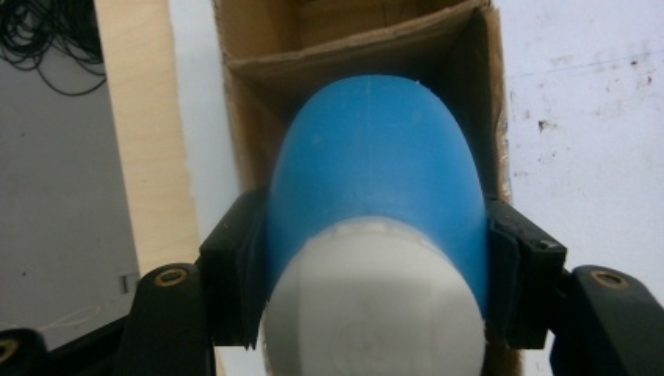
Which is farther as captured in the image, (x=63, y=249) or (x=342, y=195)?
(x=63, y=249)

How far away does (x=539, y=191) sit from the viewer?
0.877 feet

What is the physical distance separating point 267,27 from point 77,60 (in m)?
1.220

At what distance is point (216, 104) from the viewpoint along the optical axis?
1.024 feet

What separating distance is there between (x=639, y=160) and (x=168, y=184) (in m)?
0.404

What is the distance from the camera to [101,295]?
1116mm

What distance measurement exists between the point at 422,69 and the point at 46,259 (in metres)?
1.444

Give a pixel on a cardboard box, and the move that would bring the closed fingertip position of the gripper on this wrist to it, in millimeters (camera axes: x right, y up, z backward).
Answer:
(259, 47), offset (-46, 77, -55)

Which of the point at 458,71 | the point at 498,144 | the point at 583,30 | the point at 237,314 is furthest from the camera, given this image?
the point at 583,30

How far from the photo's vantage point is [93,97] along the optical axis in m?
1.076

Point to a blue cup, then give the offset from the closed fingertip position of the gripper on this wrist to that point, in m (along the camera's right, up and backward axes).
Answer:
(373, 188), offset (-0.001, 0.007, 0.039)

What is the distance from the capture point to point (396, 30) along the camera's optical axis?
0.390 ft

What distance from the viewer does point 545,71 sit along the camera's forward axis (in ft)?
0.856

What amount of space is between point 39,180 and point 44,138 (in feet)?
0.471

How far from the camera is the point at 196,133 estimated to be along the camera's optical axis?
318 millimetres

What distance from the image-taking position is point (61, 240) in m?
1.131

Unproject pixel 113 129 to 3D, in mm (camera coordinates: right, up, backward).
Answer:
(-693, 187, -1068)

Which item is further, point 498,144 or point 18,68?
point 18,68

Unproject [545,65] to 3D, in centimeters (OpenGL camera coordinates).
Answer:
(16.5, 9.5, -26.1)
